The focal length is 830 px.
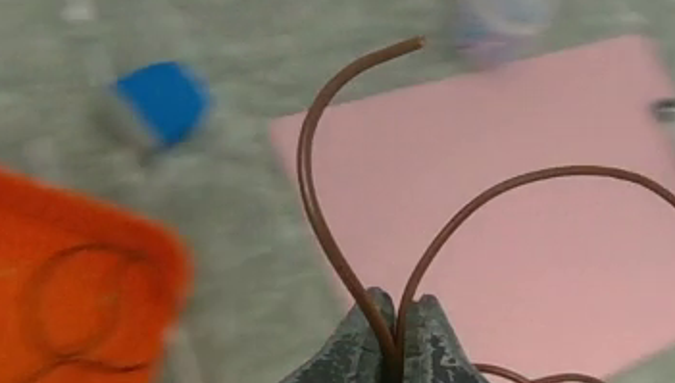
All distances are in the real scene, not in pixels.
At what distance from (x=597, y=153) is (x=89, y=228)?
333 millimetres

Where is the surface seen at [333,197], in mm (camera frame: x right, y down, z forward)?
(-1, 4, 494)

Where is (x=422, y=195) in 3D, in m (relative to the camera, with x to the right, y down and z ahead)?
(0.053, 0.002, 0.509)

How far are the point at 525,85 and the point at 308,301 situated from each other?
224 mm

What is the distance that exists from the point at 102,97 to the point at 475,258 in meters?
0.231

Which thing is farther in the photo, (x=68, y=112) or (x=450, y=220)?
(x=450, y=220)

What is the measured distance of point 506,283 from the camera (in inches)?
19.62

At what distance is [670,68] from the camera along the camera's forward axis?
0.616m

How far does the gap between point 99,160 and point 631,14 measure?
411 mm

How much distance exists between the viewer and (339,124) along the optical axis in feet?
1.692

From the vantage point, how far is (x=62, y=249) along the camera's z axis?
44.0cm

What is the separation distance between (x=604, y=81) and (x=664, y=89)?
0.052 meters

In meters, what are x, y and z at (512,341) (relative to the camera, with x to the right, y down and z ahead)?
(0.105, 0.089, 0.483)

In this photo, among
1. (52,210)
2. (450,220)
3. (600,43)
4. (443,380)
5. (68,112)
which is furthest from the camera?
(600,43)

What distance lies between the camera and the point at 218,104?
1.646 feet

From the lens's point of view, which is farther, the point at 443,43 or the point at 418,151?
the point at 443,43

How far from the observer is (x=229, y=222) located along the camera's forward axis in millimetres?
472

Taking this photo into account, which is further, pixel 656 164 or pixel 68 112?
pixel 656 164

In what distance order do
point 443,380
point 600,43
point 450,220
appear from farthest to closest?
point 600,43 > point 450,220 > point 443,380

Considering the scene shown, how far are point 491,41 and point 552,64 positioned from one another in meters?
0.073

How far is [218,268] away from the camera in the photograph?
0.459 metres

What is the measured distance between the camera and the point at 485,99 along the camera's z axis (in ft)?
1.821

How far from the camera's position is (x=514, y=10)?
530 mm
